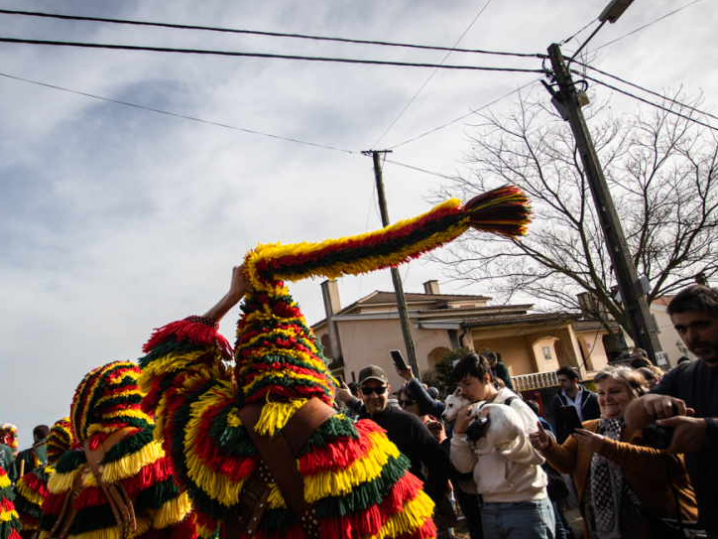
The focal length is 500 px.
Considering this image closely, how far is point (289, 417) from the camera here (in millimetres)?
1714

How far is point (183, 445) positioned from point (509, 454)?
2.16m

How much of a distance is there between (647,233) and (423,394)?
14.2m

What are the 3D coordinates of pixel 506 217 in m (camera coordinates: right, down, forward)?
(0.48, -0.17, 1.66)

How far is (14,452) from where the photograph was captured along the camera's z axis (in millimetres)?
7648

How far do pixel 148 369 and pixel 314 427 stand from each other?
824 millimetres

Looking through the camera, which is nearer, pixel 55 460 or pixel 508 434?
pixel 508 434

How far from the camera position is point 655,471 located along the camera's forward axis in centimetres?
284

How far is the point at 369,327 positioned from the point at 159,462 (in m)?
21.0

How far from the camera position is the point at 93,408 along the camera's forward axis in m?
2.87

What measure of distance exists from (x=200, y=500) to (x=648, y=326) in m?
8.47

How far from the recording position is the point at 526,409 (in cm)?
353

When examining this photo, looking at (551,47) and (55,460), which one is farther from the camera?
(551,47)

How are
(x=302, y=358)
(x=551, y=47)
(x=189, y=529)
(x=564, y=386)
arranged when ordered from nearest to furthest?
1. (x=302, y=358)
2. (x=189, y=529)
3. (x=564, y=386)
4. (x=551, y=47)

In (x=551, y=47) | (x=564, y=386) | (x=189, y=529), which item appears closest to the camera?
(x=189, y=529)

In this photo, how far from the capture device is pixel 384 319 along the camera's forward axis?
23641 mm

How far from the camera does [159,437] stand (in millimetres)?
2083

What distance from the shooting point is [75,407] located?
9.74ft

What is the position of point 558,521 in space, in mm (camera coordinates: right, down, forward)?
(2065, 2627, 5285)

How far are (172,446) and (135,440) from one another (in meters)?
1.09

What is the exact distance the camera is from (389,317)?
2358 cm

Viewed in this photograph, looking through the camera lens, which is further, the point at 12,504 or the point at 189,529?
the point at 12,504

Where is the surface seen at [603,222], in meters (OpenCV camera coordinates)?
(4.27, -0.81, 9.00)
